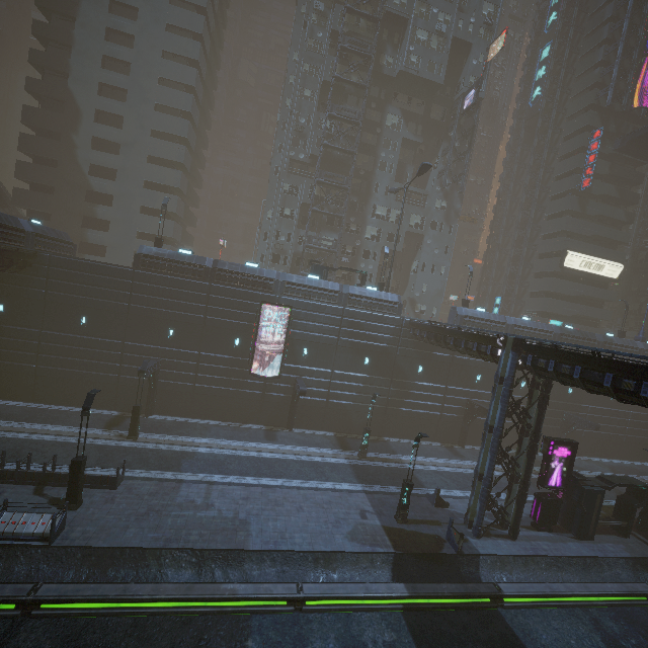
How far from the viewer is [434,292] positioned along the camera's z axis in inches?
1852

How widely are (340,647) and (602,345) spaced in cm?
4026

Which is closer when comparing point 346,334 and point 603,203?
point 346,334

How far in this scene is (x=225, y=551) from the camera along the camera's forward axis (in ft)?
49.2

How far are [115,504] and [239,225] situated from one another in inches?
2528

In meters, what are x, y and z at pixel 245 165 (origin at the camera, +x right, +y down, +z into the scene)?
(-17.23, -34.78, 71.12)

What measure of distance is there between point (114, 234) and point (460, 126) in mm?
45902

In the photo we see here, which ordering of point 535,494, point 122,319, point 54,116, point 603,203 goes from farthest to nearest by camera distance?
point 603,203 > point 54,116 > point 122,319 > point 535,494

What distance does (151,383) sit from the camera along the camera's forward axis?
86.5ft

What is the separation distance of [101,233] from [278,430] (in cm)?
3142

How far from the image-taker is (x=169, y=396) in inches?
1103

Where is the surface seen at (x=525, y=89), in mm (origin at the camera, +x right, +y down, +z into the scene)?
(37133, -43090, 59562)

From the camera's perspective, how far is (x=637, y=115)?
47.7 metres

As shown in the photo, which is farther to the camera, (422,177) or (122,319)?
(422,177)

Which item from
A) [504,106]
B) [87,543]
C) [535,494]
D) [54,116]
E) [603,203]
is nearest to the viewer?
[87,543]

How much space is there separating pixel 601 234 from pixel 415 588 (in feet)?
184

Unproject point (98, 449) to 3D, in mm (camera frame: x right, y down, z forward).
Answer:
(-14743, 8183, 21203)

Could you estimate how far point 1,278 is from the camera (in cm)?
2469

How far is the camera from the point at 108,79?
3684cm

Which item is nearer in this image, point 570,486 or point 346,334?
point 570,486

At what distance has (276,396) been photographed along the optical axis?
1164 inches

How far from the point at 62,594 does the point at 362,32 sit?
56264mm

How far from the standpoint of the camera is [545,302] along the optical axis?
158 feet
